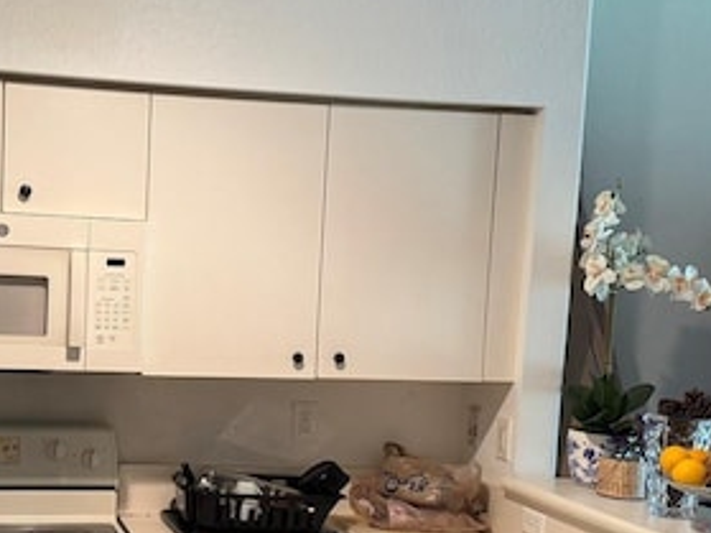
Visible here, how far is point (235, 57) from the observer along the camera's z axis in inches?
110

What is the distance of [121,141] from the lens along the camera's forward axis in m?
2.72

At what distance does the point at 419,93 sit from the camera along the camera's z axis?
2.95 meters

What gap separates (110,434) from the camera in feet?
9.48

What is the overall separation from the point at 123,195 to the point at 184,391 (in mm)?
650

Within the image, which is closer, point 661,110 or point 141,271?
point 141,271

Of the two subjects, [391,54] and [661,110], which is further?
[661,110]

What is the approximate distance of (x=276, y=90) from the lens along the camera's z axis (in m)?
2.83

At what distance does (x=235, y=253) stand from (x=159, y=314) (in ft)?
0.84

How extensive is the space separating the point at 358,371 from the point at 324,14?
923mm

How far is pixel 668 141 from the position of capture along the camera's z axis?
3.58 metres

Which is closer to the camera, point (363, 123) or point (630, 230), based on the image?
point (363, 123)

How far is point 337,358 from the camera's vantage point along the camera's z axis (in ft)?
9.58

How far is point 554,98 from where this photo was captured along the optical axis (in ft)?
10.1

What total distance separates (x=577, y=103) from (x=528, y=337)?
2.09ft

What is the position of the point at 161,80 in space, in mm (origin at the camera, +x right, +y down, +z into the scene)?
(-481, -460, 2720)

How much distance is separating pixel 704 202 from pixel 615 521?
1432 millimetres

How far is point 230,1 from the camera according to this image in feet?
9.15

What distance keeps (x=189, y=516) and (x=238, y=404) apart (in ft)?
1.47

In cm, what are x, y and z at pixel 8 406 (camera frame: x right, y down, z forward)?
(-95, 38, 289)

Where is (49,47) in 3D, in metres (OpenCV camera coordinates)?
(-0.74, -0.53, 2.62)
